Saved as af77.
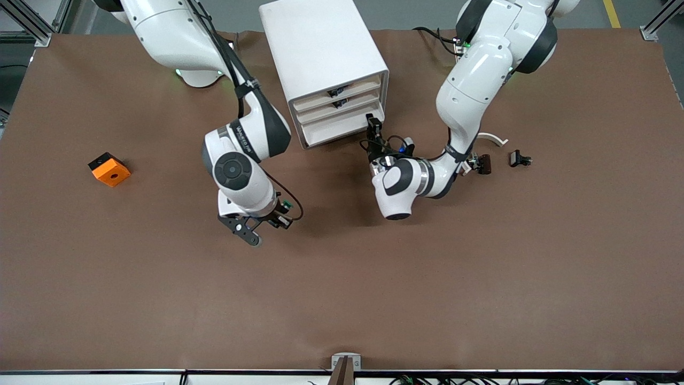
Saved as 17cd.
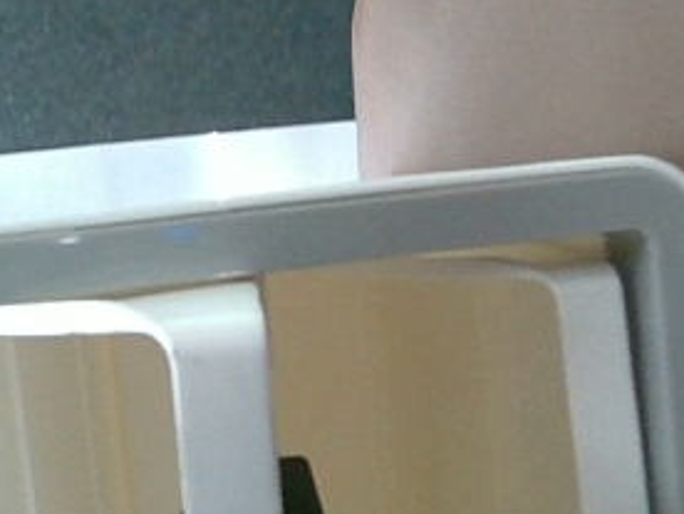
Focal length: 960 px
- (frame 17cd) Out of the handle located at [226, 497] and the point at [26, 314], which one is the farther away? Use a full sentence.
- Seen from the camera, of the handle located at [226, 497] and the point at [26, 314] the further one is the point at [26, 314].
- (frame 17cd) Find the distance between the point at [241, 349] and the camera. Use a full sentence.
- Measured from the camera, the point at [241, 349] is 12.8 centimeters away.
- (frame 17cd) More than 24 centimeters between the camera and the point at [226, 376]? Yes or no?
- No.
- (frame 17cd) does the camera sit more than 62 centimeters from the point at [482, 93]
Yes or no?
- No.
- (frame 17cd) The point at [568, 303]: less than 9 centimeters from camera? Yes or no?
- No.
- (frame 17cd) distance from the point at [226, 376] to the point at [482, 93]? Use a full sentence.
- Going straight from the point at [226, 376] to the point at [482, 93] covers 21.6 centimeters.
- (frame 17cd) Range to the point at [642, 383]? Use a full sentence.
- The camera sees the point at [642, 383] at a depth of 17.6 centimeters.
